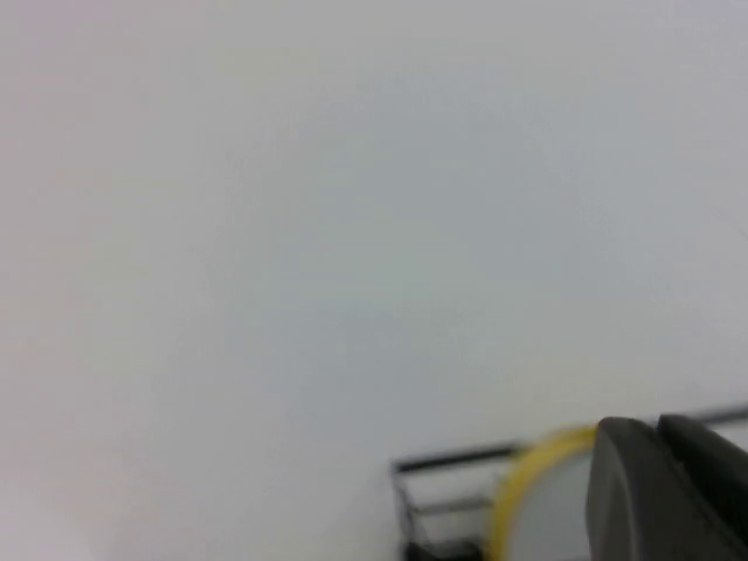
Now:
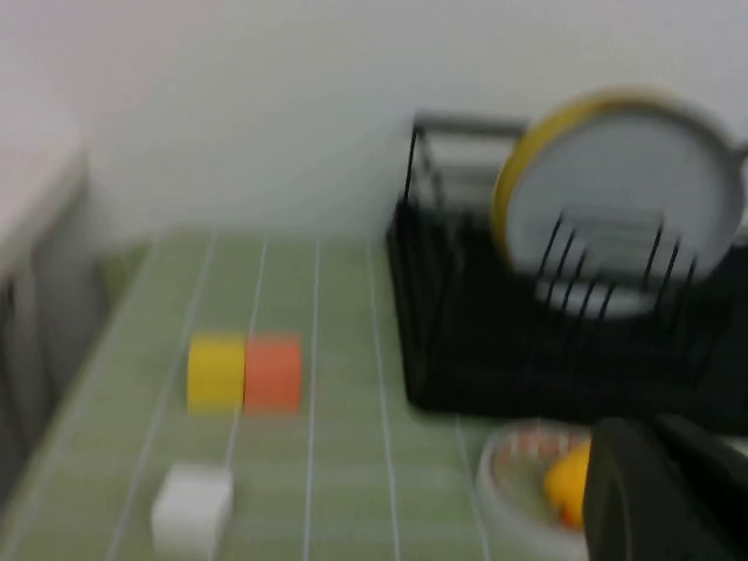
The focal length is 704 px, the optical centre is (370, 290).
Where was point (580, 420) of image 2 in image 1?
out of view
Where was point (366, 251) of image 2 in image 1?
out of view
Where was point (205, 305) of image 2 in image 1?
out of view
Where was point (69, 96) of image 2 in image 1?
[56, 534]
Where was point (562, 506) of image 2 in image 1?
out of view
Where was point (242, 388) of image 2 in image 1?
out of view
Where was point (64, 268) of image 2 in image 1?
out of view
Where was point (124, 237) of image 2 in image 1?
out of view
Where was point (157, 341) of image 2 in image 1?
out of view
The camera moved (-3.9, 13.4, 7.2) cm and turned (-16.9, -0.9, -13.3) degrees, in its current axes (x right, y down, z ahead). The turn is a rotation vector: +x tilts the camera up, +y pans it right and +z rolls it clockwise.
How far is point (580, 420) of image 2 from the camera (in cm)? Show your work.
Same point in image 1: out of view, so can't triangulate
Estimated depth ≈ 51.0 cm
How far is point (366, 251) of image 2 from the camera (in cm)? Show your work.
Same point in image 1: out of view, so can't triangulate
Estimated depth ≈ 73.3 cm
